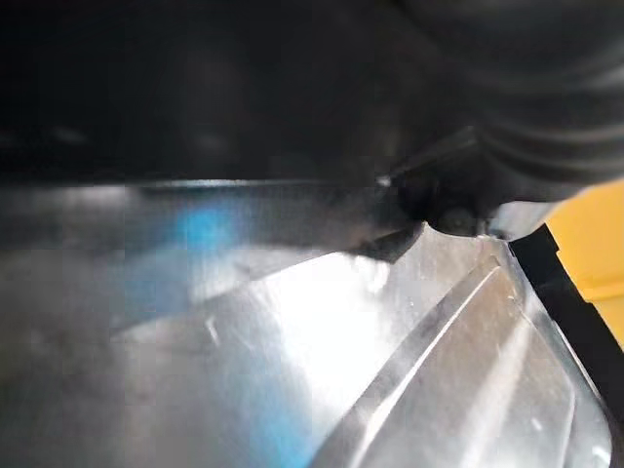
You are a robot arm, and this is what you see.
So how far away from us is the spot at (375, 140) in this picture in mm? Reply in plain English.
Answer:
Depth: 100 mm.
So how far away from us is the spot at (201, 229) in this picture in mm? Reply in plain English.
Answer:
Depth: 76 mm.
So how far away from us is the spot at (304, 122) in this picture in mm? Reply in plain English.
Answer:
Depth: 93 mm.
